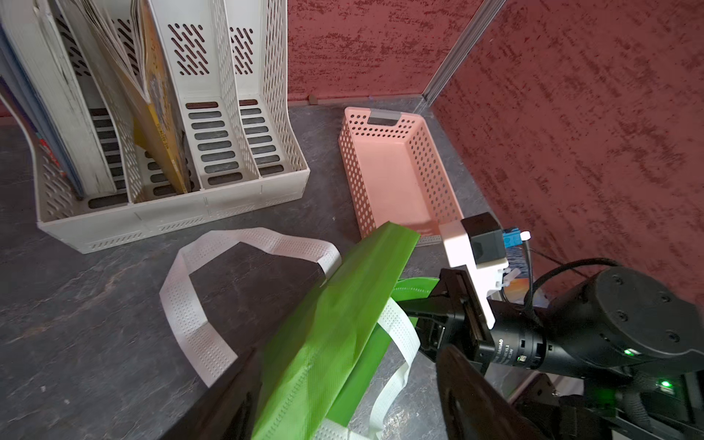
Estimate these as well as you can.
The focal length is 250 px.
The z-distance from the camera to the surface at (546, 171) is 61 cm.
The z-distance from the camera to the surface at (432, 396) is 43 cm.
Looking through the camera, the surface at (288, 138) is about 47 cm away.
The z-distance from the camera to the surface at (502, 253) is 21 cm.
The surface at (619, 94) and the surface at (478, 153) differ in depth, and the closer of them is the surface at (619, 94).
The direct distance between the surface at (288, 138) and the surface at (308, 226) works out to 16 cm.
Seen from the camera, the surface at (308, 226) lies at a depth of 47 cm.
distance from the surface at (432, 396) to the surface at (619, 94) is roughly 65 cm
